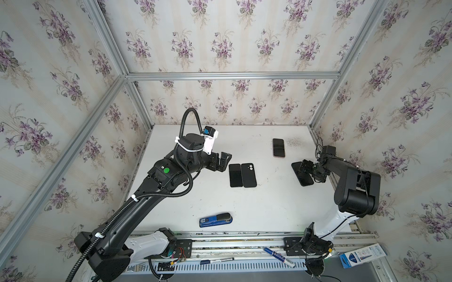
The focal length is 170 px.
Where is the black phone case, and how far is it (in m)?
(249, 176), 0.979 m
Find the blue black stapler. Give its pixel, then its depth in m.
(221, 218), 0.779 m
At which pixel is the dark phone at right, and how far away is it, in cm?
(277, 144), 114.0 cm
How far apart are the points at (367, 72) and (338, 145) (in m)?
0.42
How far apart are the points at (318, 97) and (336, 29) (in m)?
0.39
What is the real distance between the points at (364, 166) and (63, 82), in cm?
133.6
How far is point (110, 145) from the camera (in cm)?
86.7
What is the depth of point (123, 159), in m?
0.97
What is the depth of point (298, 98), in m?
1.14
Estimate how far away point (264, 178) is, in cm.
96.1
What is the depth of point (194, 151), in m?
0.48
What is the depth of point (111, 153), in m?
0.88
